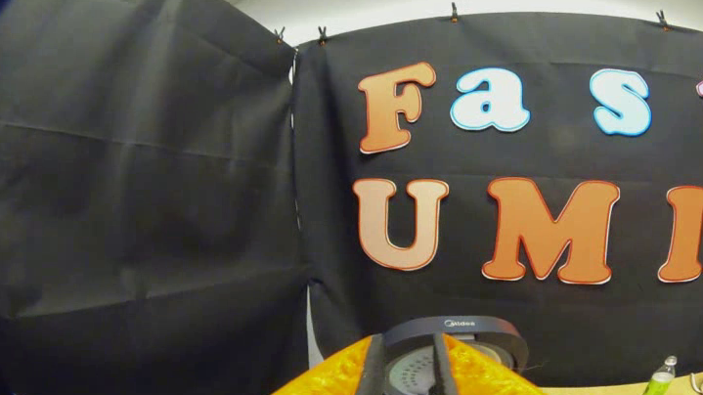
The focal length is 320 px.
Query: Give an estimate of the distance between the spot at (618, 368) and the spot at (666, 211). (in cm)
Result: They're about 52.1 cm apart.
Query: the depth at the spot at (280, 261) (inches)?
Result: It's 40.1 in away.
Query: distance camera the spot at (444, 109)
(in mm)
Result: Looks like 877 mm.
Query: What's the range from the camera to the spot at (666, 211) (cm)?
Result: It's about 48.7 cm away.
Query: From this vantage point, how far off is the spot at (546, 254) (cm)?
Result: Somewhere near 67.8 cm.
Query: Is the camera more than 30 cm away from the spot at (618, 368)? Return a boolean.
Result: true
